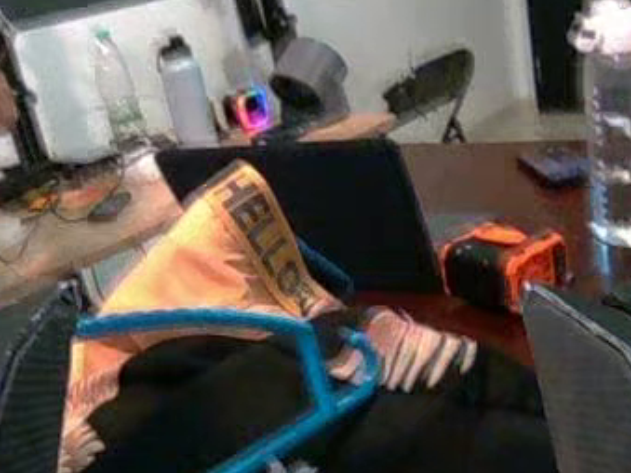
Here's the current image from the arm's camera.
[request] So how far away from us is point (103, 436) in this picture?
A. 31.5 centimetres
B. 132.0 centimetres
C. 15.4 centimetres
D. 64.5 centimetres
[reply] A
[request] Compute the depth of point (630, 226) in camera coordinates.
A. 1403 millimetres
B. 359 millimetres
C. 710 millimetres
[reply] C
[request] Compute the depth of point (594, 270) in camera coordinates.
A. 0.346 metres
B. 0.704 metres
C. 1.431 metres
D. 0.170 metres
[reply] B
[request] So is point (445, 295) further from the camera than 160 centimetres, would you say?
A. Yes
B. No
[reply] B
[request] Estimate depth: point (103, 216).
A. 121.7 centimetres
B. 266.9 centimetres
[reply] A
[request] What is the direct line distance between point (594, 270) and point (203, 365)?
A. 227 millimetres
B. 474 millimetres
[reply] B
